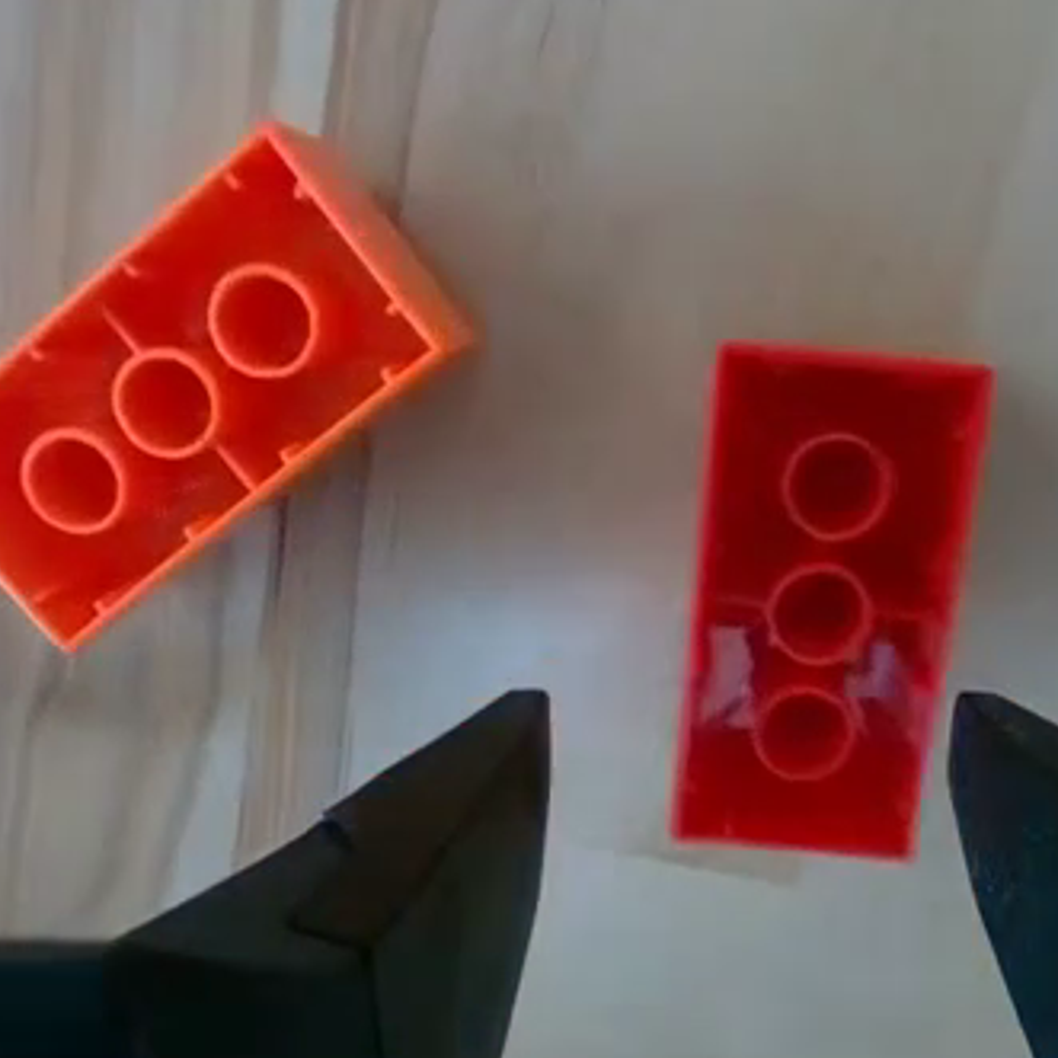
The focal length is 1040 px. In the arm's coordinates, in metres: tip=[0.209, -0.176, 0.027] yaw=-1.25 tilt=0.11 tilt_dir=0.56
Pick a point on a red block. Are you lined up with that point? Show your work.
Red block: at (823, 596)
Going straight down, the gripper lands at: (759, 682)
Gap right in the picture ≈ 0.008 m
Gap up in the picture ≈ 0.010 m
Picture right, in the arm's axes = (cos(yaw), sin(yaw)) = (cos(-1.25), sin(-1.25)) = (0.315, -0.949)
Picture up, in the arm's axes = (-sin(yaw), cos(yaw)) = (0.949, 0.315)
Move = gap right * picture right + gap up * picture up = 0.008 * (0.315, -0.949) + 0.010 * (0.949, 0.315) = (0.012, -0.004) m
Goal = tip + move = (0.209, -0.176) + (0.012, -0.004) = (0.221, -0.180) m
Distance to move = sqrt(0.012^2 + (-0.004)^2) = 0.013 m
Lined up (within 0.02 m)? 0.013 < 0.02, so yes
